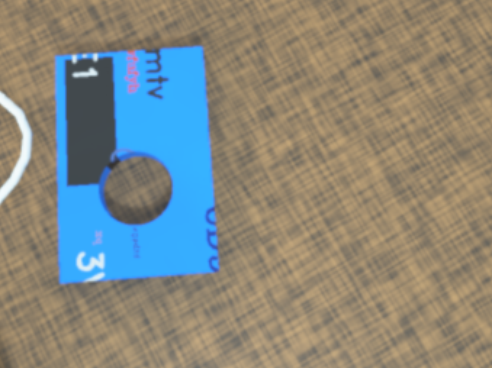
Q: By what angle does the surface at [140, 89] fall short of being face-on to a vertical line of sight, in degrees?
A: 0°
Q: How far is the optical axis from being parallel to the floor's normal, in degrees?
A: 8°
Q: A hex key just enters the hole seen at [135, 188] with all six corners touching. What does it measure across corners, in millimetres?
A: 36 mm
